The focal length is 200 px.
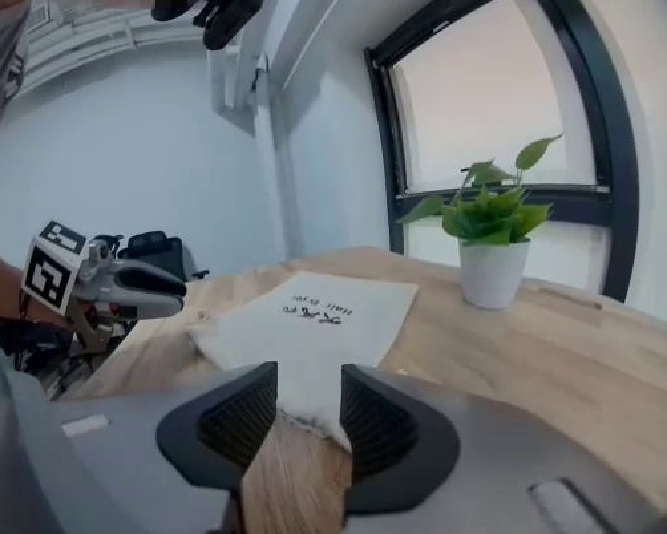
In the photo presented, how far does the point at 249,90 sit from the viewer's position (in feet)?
3.750

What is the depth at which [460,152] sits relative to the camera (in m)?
0.676

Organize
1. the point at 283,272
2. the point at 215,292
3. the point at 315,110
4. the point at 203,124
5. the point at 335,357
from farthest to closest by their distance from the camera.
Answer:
the point at 203,124 → the point at 315,110 → the point at 283,272 → the point at 215,292 → the point at 335,357

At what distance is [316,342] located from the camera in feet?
0.741

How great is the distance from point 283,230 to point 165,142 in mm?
1286

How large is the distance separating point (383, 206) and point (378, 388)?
3.307 ft

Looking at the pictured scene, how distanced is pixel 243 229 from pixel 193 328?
153.4cm

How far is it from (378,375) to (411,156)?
1.054 metres

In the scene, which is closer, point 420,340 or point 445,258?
point 420,340

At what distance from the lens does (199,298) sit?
0.412m

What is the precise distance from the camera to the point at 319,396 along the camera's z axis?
15.1 centimetres

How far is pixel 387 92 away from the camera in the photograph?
805mm

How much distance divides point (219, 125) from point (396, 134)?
4.873 feet

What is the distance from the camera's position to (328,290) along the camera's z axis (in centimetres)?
37.3

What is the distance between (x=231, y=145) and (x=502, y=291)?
1.964 meters

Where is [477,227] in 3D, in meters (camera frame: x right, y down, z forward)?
(0.193, -0.052, 0.239)

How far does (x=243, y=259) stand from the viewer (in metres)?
1.667

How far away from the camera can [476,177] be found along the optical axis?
0.203 m

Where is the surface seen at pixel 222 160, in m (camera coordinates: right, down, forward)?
(-0.924, -0.917, 1.441)

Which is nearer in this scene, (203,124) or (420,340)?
(420,340)

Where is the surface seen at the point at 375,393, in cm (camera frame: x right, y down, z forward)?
(1.9, 5.5, 7.9)

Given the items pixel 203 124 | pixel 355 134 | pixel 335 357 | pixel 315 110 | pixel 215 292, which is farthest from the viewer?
pixel 203 124

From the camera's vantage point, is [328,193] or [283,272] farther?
[328,193]
